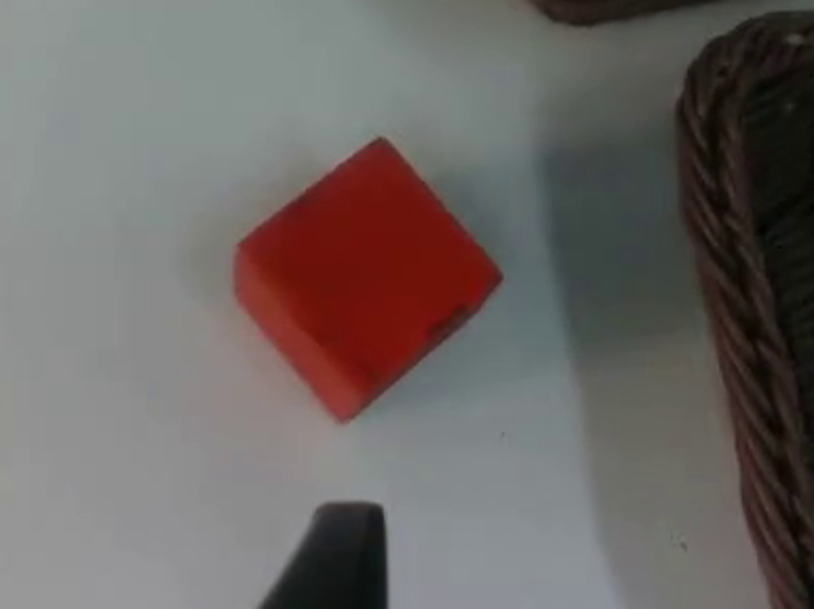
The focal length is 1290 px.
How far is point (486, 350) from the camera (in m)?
0.37
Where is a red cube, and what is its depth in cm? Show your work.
Pixel: (363, 274)
Endpoints: (277, 346), (441, 206)
Size in pixels = √((441 − 277)² + (346 − 206)²) = 216 px
Actual size ≈ 5.8 cm
Depth = focal length × actual size ÷ size in pixels = 1290 × 5.8 ÷ 216 = 34.6 cm
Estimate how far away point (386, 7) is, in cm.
40.2
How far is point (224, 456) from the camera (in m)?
0.35
